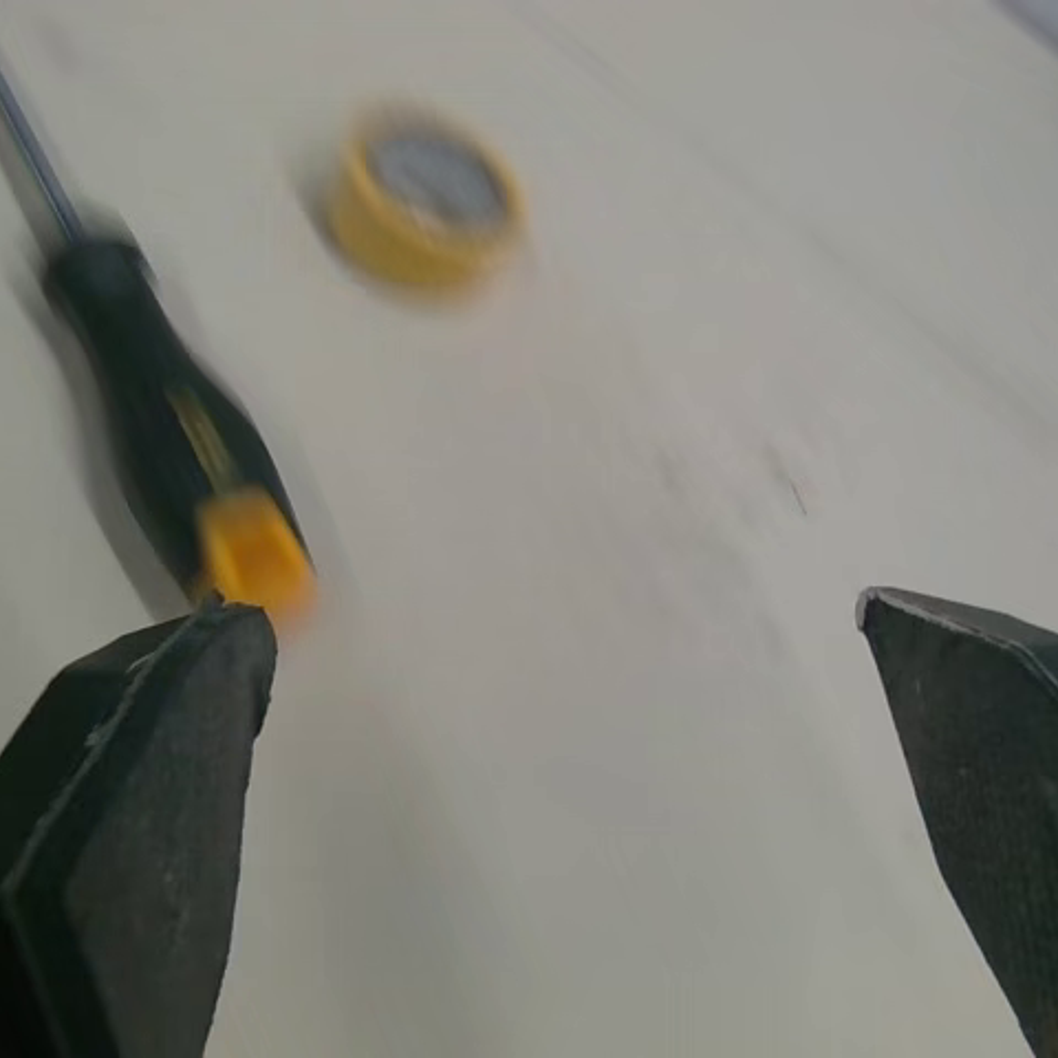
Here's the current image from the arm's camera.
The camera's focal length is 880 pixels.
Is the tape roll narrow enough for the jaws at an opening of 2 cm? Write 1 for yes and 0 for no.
0
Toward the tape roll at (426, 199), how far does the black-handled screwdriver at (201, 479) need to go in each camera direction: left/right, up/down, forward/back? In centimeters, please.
Right by 3.6 cm, up by 7.3 cm, forward by 5.8 cm.
